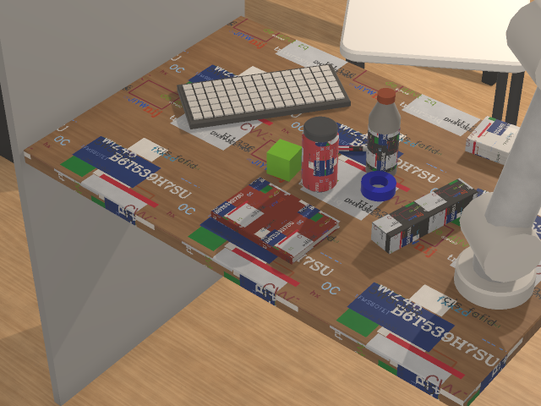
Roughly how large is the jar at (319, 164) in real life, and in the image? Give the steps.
True span ≈ 12.7 cm
Endpoints: (319, 191), (320, 117)
Span in pixels = √((320 − 319)² + (191 − 117)²) = 74 px
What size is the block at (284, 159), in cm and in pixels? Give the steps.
True span ≈ 6.7 cm
Endpoints: (266, 153), (301, 166)
Span in pixels = √((301 − 266)² + (166 − 153)²) = 37 px
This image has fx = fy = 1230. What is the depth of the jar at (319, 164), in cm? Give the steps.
Distance from the camera = focal length × true span / span in pixels = 1230 × 12.7 / 74 = 211.1 cm
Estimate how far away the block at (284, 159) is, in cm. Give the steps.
Distance from the camera = focal length × true span / span in pixels = 1230 × 6.7 / 37 = 222.7 cm
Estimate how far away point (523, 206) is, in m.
1.762
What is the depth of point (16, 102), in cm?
210.3
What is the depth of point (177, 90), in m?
2.295
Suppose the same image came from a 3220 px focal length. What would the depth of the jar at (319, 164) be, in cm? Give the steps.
Distance from the camera = focal length × true span / span in pixels = 3220 × 12.7 / 74 = 552.6 cm
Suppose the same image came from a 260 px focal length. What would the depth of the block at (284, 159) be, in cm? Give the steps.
Distance from the camera = focal length × true span / span in pixels = 260 × 6.7 / 37 = 47.1 cm
